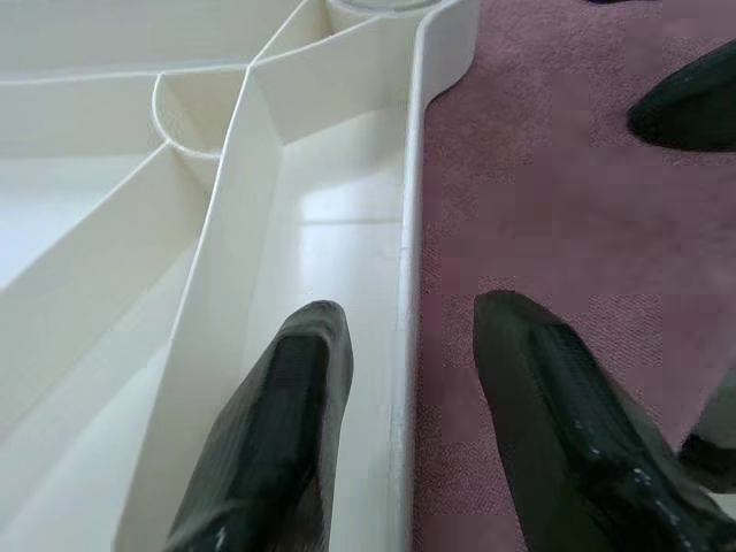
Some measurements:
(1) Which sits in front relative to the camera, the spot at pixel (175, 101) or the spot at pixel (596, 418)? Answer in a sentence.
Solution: In the depth comparison of the spot at pixel (175, 101) and the spot at pixel (596, 418), the closer one is the spot at pixel (596, 418).
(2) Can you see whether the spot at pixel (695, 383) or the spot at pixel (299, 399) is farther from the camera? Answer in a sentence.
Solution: For the spot at pixel (695, 383) versus the spot at pixel (299, 399), the deeper object is the spot at pixel (695, 383).
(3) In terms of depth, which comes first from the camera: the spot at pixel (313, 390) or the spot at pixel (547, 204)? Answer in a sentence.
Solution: Looking at the spot at pixel (313, 390) and the spot at pixel (547, 204), what sits nearer the lens is the spot at pixel (313, 390).
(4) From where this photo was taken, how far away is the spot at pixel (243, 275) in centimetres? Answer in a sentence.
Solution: The distance from the camera to the spot at pixel (243, 275) is 15.6cm.
